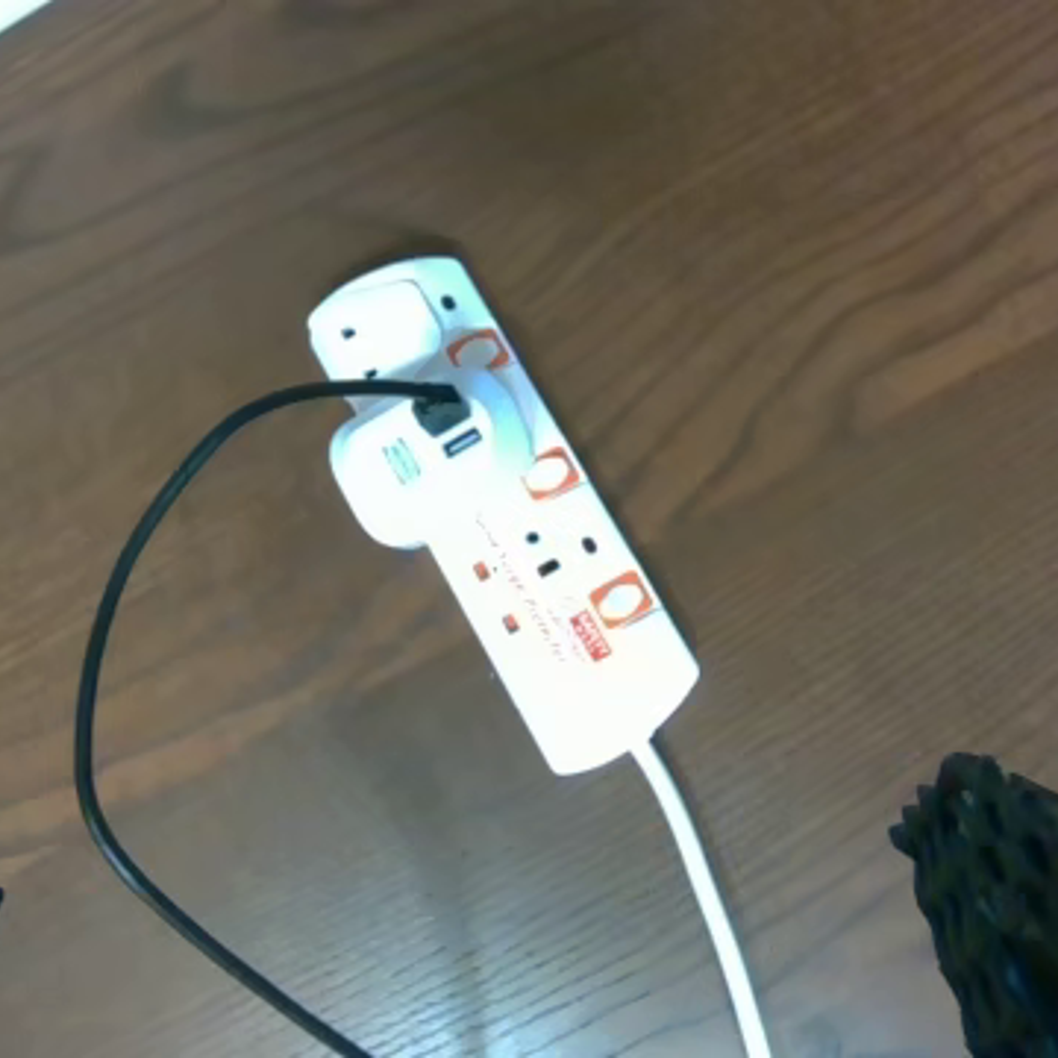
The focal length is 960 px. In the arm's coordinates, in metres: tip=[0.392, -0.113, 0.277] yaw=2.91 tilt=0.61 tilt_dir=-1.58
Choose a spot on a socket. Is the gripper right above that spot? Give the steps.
Socket: at (583, 636)
Spot straight below the gripper: (518, 730)
Error right in the image ≈ 0.025 m
Error up in the image ≈ 0.036 m
Image right, in the arm's axes = (cos(yaw), sin(yaw)) = (cos(2.91), sin(2.91)) = (-0.973, 0.230)
Image up, in the arm's axes = (-sin(yaw), cos(yaw)) = (-0.230, -0.973)
Move = error right × image right + error up × image up = 0.025 × (-0.973, 0.230) + 0.036 × (-0.230, -0.973) = (-0.033, -0.029) m
Goal = tip + move = (0.392, -0.113) + (-0.033, -0.029) = (0.359, -0.142) m
Length of the move = √((-0.033)² + (-0.029)²) = 0.044 m
Lined up (within 0.02 m)? 0.044 ≥ 0.02, so no
